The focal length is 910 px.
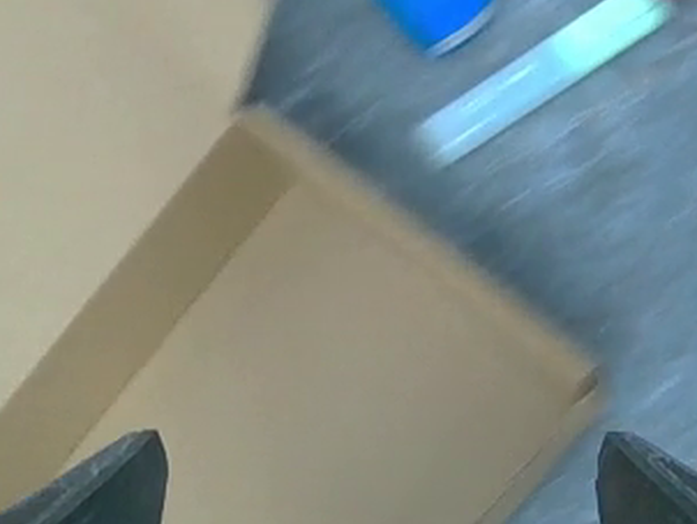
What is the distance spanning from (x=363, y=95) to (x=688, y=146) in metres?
0.15

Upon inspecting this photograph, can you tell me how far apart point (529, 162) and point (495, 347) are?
84 millimetres

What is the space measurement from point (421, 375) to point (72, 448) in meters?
0.17

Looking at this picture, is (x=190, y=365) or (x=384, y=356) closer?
(x=384, y=356)

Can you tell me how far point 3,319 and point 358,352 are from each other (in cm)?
15.3

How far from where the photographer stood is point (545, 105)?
40.7 centimetres

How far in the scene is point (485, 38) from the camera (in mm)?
425

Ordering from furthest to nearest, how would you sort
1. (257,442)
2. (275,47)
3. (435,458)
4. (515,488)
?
1. (275,47)
2. (257,442)
3. (435,458)
4. (515,488)

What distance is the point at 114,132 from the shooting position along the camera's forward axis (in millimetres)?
392

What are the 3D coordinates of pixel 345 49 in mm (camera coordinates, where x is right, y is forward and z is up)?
(-1, 446, 102)

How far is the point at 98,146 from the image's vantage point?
39.2cm

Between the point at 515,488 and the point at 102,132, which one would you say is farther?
the point at 102,132

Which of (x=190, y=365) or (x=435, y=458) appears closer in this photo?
(x=435, y=458)

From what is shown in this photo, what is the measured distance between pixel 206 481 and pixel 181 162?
0.470ft

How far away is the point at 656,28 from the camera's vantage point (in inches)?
15.53

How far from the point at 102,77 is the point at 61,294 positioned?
0.09m

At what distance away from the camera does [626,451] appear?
0.429 ft

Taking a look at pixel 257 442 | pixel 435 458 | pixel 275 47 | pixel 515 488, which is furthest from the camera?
pixel 275 47

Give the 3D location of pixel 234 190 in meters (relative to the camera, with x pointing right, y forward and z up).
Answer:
(-0.050, 0.408, 0.031)

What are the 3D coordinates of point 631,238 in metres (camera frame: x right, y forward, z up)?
(0.120, 0.380, 0.010)

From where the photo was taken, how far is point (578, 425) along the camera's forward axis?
1.134 feet

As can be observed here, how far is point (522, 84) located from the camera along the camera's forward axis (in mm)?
398

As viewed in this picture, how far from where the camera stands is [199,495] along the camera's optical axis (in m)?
0.41
